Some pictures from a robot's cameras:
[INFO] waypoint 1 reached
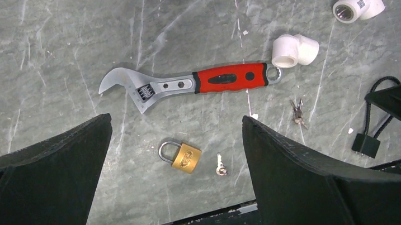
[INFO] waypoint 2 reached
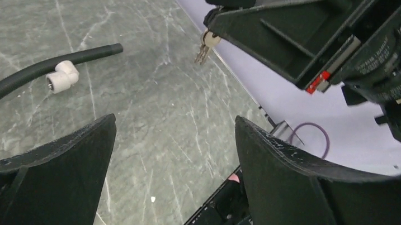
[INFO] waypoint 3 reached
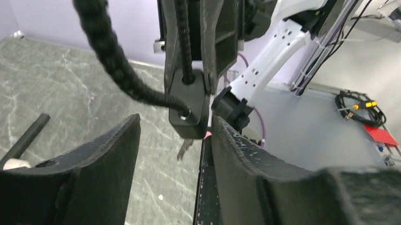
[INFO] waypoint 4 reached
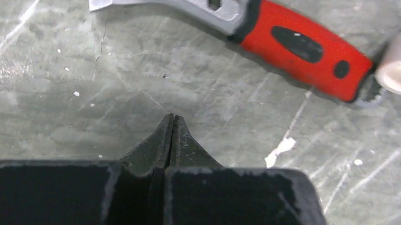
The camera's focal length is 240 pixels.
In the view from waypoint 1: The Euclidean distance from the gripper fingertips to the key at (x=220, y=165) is nine inches.
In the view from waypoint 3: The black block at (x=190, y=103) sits one inch from the gripper's fingertips.
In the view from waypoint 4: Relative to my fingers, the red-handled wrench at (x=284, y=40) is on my right.
